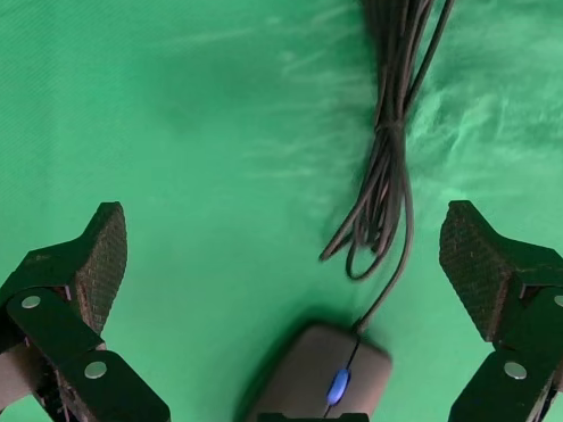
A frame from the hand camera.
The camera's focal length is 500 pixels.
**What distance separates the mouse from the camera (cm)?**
26.2 cm

